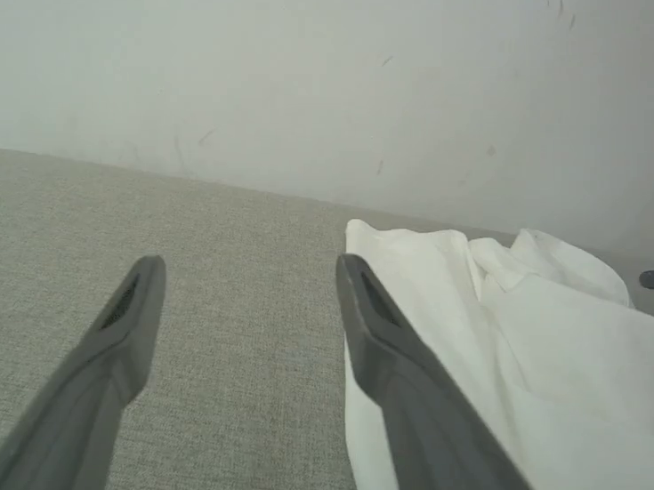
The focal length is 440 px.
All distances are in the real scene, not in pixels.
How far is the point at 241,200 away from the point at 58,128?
1.025 feet

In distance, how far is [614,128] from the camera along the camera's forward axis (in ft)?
1.776

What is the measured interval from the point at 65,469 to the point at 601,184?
2.150 ft

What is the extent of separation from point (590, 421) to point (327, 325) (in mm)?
132

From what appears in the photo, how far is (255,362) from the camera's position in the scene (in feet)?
0.768

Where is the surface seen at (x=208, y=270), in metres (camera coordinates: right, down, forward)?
(-0.079, 0.018, 0.290)

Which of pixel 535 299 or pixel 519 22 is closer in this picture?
pixel 535 299

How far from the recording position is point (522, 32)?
47.5 centimetres

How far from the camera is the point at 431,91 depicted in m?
0.509

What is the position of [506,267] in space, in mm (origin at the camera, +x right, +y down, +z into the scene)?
(115, 14, 307)

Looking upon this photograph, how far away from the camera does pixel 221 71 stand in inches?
19.12

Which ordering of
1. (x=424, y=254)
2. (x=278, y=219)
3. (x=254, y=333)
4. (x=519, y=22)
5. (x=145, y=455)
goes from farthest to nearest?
(x=519, y=22) → (x=278, y=219) → (x=424, y=254) → (x=254, y=333) → (x=145, y=455)

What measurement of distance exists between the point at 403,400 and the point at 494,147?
53.3 cm

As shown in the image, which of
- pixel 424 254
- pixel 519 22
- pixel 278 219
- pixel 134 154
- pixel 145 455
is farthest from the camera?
pixel 134 154

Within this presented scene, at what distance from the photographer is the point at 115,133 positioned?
52.4 centimetres

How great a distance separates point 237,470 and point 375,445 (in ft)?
0.199

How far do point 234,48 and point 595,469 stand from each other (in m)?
0.465

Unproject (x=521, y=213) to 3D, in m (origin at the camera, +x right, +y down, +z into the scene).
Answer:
(0.250, -0.041, 0.608)

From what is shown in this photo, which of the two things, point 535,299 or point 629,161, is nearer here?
point 535,299

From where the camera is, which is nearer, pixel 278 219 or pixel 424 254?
pixel 424 254

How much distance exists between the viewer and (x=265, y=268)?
0.305 m

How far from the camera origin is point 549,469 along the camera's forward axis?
203mm

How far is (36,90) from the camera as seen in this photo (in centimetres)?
48.5
